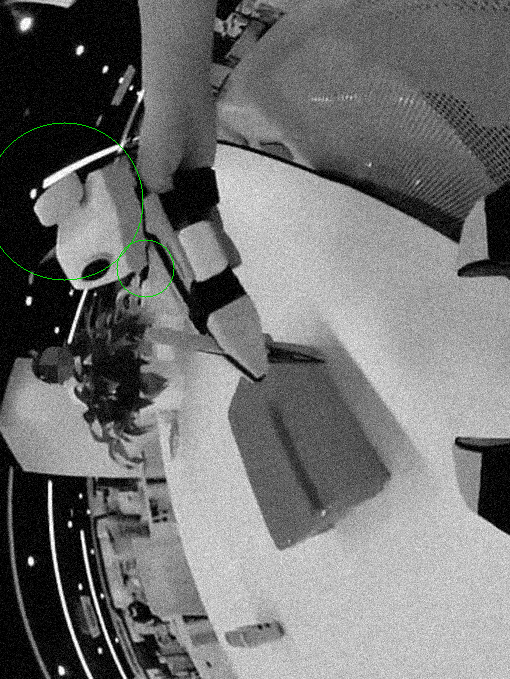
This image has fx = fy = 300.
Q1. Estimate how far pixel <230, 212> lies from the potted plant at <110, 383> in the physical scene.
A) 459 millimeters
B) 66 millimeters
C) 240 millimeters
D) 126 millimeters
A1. A) 459 millimeters

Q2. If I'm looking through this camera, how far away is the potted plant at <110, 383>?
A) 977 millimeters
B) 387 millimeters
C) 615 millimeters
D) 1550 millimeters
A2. C) 615 millimeters

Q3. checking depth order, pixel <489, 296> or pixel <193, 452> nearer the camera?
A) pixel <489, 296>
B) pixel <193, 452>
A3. A) pixel <489, 296>

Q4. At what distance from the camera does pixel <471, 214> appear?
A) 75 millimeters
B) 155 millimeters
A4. A) 75 millimeters

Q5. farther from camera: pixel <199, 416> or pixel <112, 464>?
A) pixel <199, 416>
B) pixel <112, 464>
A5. B) pixel <112, 464>

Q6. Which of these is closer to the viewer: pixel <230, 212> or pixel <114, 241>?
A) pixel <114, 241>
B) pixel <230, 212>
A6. A) pixel <114, 241>

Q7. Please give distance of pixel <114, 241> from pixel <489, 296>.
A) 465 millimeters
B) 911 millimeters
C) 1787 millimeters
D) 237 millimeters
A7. D) 237 millimeters

